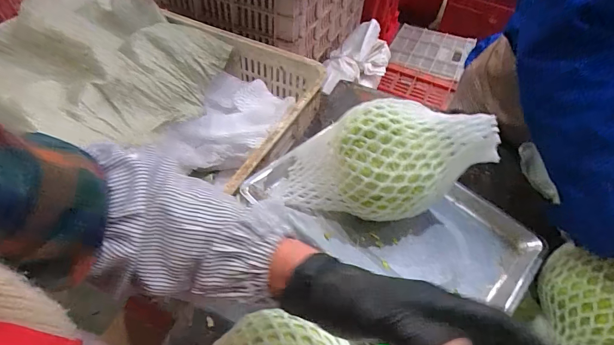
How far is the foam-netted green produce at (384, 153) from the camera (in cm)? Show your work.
Edges: (270, 194), (497, 123)
Physical size ≈ 29.3 cm
Size in pixels = √((497 - 270)² + (194 - 123)²) = 238 px
Focal length ≈ 350 px
Distance from the camera = focal length × physical size / size in pixels = 350 × 29.3 / 238 = 43.1 cm
